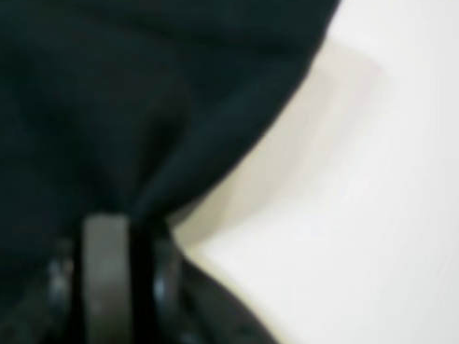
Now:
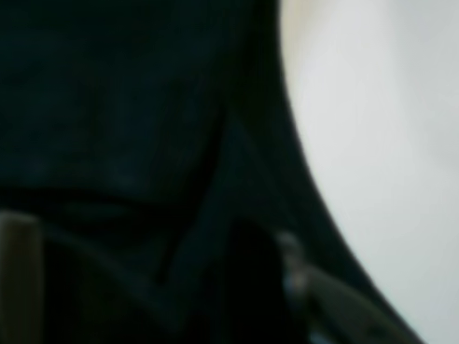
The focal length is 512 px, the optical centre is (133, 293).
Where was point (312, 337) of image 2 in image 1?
on the gripper
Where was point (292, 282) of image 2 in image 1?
on the gripper
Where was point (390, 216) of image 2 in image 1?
out of view
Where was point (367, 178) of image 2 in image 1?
out of view
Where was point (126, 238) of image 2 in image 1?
out of view
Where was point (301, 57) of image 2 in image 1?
out of view
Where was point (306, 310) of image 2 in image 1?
on the gripper
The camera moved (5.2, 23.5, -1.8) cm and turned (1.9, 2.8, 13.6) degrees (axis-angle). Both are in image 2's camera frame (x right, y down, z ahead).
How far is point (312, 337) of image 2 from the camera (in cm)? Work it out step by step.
In image 1: it moves with the camera, so can't triangulate
Depth ≈ 8.0 cm
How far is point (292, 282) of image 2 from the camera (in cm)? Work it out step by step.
In image 1: it moves with the camera, so can't triangulate
Depth ≈ 8.7 cm
